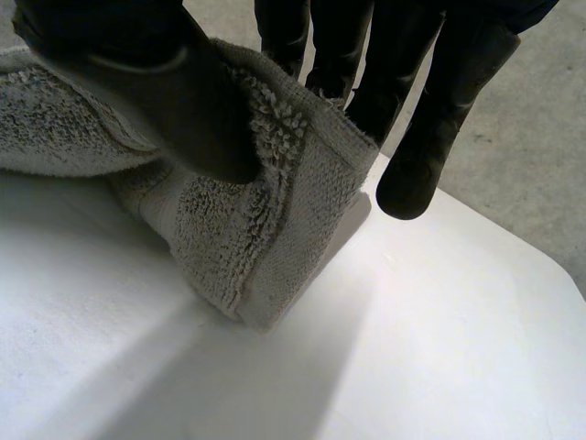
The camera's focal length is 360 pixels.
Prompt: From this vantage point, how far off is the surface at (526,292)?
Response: About 42.1 centimeters.

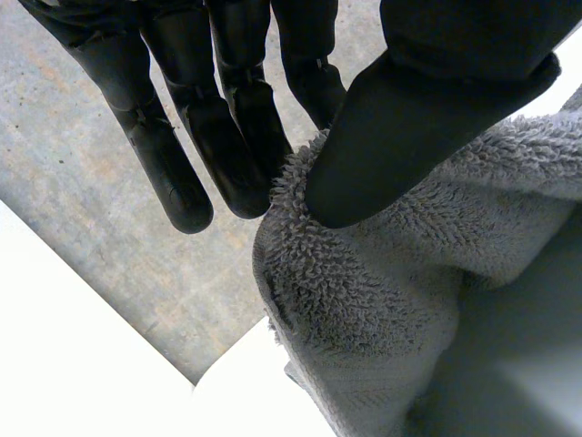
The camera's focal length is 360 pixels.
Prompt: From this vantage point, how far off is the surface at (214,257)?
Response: About 68.3 centimeters.

